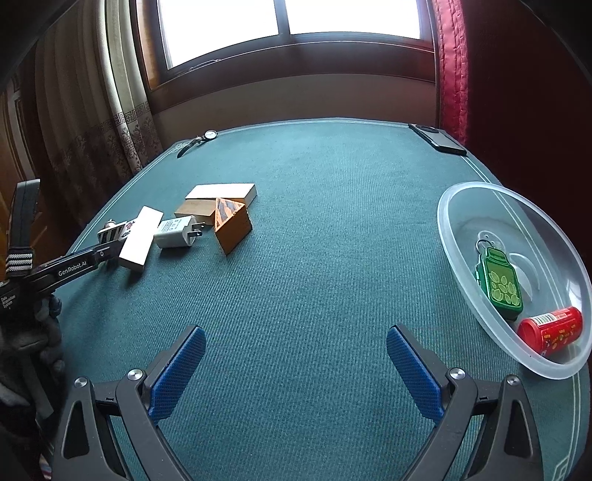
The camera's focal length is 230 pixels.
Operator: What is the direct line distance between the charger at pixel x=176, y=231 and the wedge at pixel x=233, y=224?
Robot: 6.3 cm
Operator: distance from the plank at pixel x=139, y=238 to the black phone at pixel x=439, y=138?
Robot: 54.3 cm
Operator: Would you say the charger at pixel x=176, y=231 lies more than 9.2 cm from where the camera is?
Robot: yep
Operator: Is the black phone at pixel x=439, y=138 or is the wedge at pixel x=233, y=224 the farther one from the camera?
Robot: the black phone
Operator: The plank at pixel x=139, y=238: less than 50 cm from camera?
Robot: yep
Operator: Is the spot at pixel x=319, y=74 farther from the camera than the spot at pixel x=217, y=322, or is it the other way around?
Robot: the spot at pixel x=319, y=74
